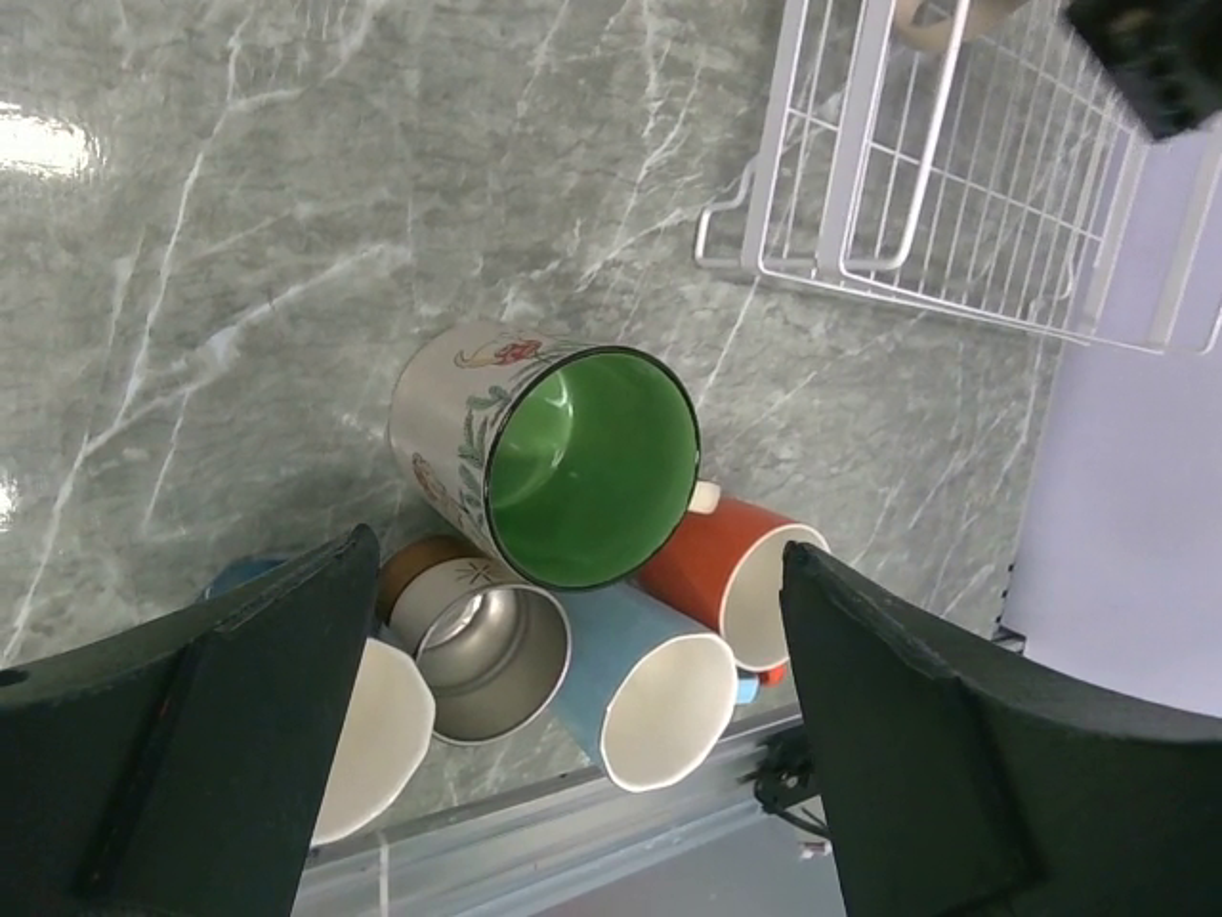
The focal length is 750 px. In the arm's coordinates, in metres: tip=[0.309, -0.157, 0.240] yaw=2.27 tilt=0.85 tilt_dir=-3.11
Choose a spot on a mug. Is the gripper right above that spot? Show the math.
Mug: pixel (548, 444)
Spot straight below the gripper: (302, 398)
Gap right in the image ≈ 0.114 m
Gap up in the image ≈ -0.031 m
Image right, in the arm's axes = (cos(yaw), sin(yaw)) = (cos(2.27), sin(2.27)) = (-0.644, 0.765)
Image up, in the arm's axes = (-sin(yaw), cos(yaw)) = (-0.765, -0.644)
Move = gap right · image right + gap up · image up = 0.114 · (-0.644, 0.765) + (-0.031) · (-0.765, -0.644) = (-0.050, 0.107) m
Target = tip + move = (0.309, -0.157) + (-0.050, 0.107) = (0.259, -0.050) m
Distance to move = √((-0.050)² + 0.107²) = 0.118 m
Lined up (within 0.02 m)? 0.118 ≥ 0.02, so no
